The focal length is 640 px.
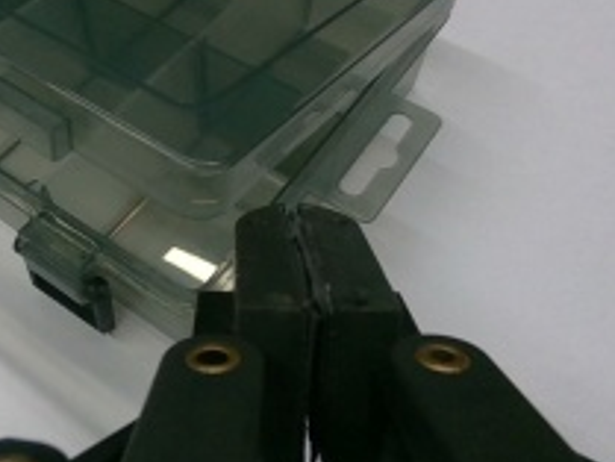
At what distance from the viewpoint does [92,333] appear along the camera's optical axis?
17.1 centimetres

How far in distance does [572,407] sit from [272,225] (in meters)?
0.116

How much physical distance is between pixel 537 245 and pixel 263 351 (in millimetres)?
144

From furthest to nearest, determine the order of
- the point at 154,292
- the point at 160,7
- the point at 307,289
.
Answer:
the point at 160,7 > the point at 154,292 > the point at 307,289

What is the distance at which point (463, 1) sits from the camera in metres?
0.259

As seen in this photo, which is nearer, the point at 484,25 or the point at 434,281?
the point at 434,281

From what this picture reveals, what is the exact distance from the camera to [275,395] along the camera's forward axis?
0.079 meters

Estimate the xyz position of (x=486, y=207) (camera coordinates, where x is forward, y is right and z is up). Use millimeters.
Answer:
(207, 55, 7)

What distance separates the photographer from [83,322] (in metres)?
0.173

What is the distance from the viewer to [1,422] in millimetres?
156

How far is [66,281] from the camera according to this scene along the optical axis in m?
0.150

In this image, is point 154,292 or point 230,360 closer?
point 230,360

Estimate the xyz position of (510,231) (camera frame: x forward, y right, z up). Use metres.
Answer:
(0.203, 0.061, 0.000)

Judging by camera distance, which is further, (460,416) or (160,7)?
(160,7)

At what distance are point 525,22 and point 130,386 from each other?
199 millimetres

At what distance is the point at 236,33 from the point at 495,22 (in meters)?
0.119

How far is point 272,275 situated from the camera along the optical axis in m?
0.084

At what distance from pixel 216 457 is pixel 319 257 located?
1.46 inches

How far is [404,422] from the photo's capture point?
0.070 meters

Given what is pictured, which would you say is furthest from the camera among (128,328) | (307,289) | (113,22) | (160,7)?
(160,7)

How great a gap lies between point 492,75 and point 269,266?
0.178 metres

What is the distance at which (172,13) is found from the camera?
24.1cm

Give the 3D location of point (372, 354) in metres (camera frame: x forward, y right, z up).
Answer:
(0.078, 0.007, -0.015)
